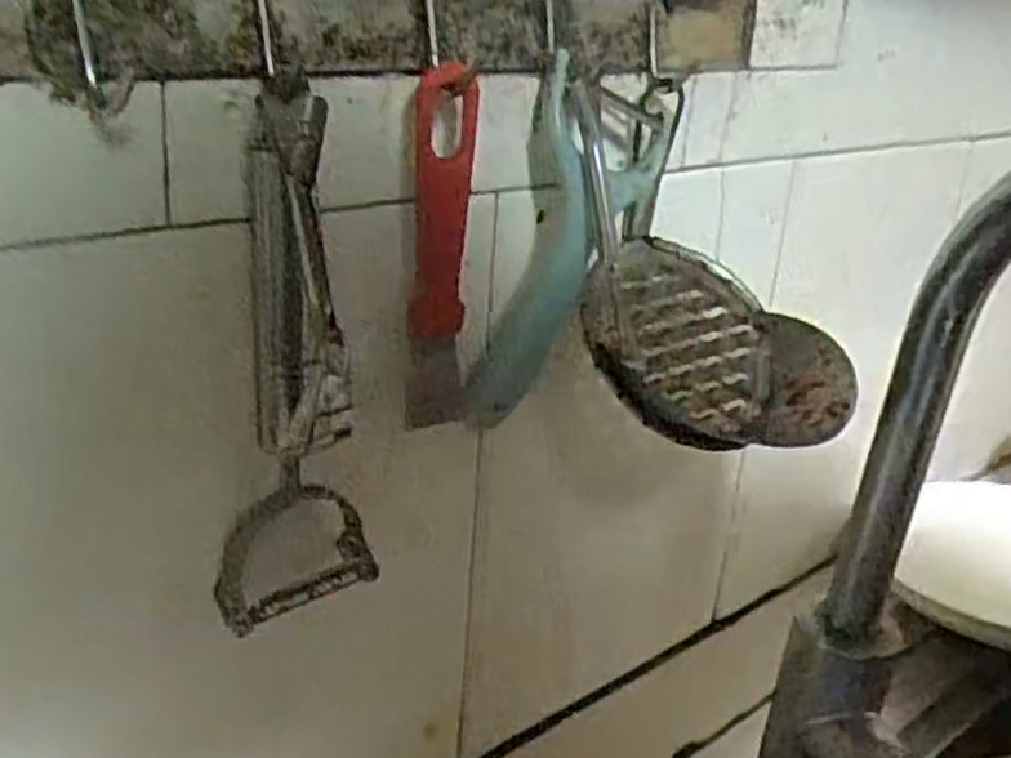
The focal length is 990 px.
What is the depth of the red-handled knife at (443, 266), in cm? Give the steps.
Edge pixels: (448, 60), (439, 423)
Real span across the line of sight: about 12.6 cm
Span in the image = sqrt((448 - 439)^2 + (423 - 60)^2) = 363 px
Distance = focal length * real span / span in the image = 990 * 12.6 / 363 = 34.4 cm
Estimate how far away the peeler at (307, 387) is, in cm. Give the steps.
Edge pixels: (293, 73), (293, 610)
Real span across the line of sight: about 17.0 cm
Span in the image = 610 - 73 = 537 px
Distance = focal length * real span / span in the image = 990 * 17.0 / 537 = 31.3 cm
